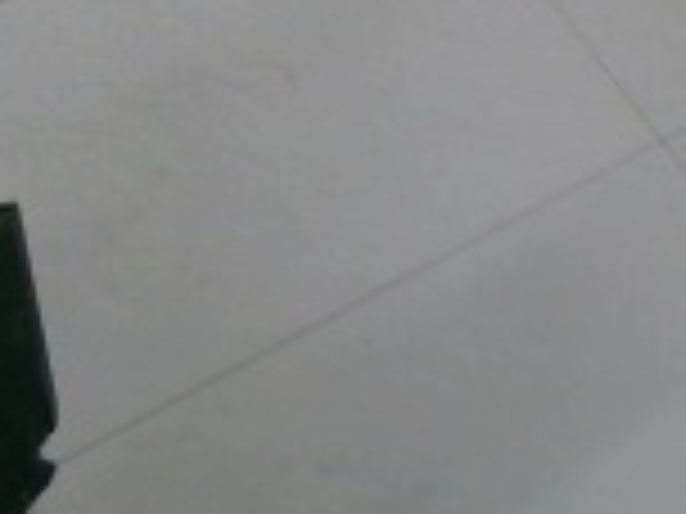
<question>What's the z-distance of the spot at pixel x=354, y=214 from the camera?</question>
<answer>195 mm</answer>
<question>Estimate the real-world distance between the spot at pixel x=354, y=214 and the spot at pixel x=417, y=277.</question>
<answer>18 mm</answer>
<question>Say the depth of the spot at pixel x=417, y=277.</question>
<answer>189 mm</answer>
<question>So is the spot at pixel x=304, y=241 further from the camera than 300 mm, would you say? Yes or no?</question>
<answer>no</answer>
<question>In three-dimensional space, how far apart are the spot at pixel x=602, y=42 and the spot at pixel x=304, y=241?</question>
<answer>82 mm</answer>
